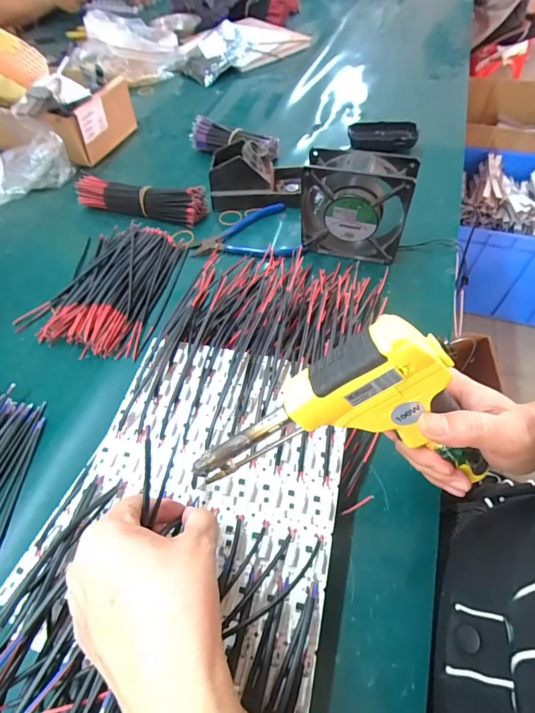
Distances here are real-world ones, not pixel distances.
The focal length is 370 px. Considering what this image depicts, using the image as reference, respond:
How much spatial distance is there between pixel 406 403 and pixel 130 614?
0.564 ft

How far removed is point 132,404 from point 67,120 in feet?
1.706

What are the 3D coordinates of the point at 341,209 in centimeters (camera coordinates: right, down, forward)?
(8.4, -16.6, 42.3)

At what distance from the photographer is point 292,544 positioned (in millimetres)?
264

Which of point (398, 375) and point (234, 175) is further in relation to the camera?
point (234, 175)

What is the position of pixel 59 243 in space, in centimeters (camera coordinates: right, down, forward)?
(-30.8, -16.8, 55.1)

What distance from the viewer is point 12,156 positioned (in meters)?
0.585

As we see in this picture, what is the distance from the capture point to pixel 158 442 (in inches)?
12.15

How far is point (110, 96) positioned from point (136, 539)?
722 millimetres

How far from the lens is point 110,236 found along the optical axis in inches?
21.36

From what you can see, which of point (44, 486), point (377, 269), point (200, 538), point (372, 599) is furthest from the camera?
point (377, 269)

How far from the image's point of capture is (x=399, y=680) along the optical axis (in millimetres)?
250

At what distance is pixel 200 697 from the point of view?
150 millimetres

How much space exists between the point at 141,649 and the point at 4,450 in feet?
0.920

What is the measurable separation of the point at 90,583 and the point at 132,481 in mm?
112

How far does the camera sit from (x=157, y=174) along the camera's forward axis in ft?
2.114

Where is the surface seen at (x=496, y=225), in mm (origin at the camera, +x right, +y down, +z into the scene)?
(826, -474, 1343)

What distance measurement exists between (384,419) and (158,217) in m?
0.470

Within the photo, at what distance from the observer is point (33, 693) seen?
0.206 m

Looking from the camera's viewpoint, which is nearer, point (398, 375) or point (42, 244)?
point (398, 375)

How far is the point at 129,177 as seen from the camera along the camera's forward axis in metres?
0.638

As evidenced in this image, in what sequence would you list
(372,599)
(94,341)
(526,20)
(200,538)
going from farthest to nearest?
(526,20)
(94,341)
(372,599)
(200,538)
